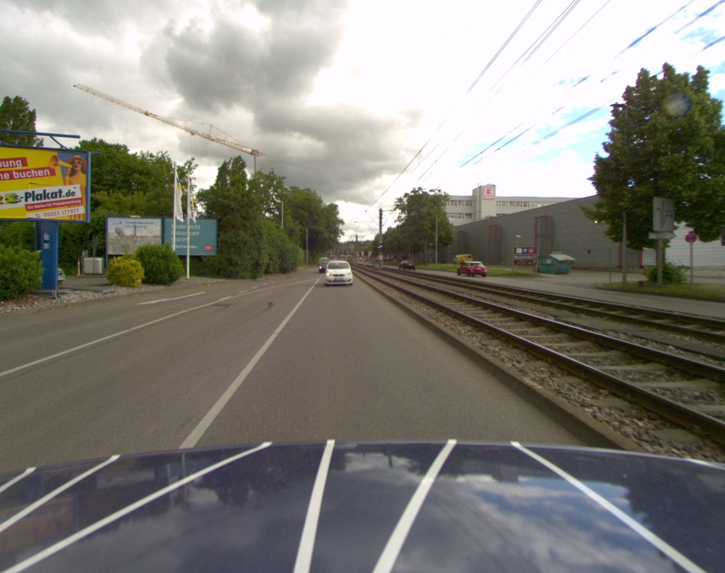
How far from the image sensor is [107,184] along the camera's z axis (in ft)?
131

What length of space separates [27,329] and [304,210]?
70.8 metres

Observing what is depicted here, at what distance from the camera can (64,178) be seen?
1175 centimetres

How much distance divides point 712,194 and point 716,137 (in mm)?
2773

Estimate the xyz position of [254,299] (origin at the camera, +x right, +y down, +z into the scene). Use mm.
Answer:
(-4888, 540, 15557)

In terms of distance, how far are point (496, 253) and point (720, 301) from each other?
182 ft

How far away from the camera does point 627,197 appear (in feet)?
67.5

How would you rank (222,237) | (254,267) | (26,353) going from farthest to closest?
(254,267), (222,237), (26,353)

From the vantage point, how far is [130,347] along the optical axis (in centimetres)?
688

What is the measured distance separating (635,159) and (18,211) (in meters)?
28.1

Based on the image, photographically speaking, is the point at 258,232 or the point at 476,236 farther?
the point at 476,236

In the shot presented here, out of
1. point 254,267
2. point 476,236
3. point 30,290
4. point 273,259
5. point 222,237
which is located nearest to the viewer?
point 30,290

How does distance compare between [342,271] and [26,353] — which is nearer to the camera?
[26,353]

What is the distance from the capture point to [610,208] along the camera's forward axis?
70.0ft

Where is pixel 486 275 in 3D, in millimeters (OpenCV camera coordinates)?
(10890, -1107, 33505)

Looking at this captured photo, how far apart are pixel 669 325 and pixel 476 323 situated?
174 inches

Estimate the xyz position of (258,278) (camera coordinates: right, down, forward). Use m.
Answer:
(-8.62, -0.68, 28.46)

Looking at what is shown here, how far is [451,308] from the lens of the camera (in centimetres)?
1260

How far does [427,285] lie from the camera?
2157cm

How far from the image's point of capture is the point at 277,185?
4482 centimetres

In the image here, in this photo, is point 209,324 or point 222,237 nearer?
point 209,324

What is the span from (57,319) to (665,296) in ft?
80.4

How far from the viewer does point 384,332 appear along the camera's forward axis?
8.47 metres
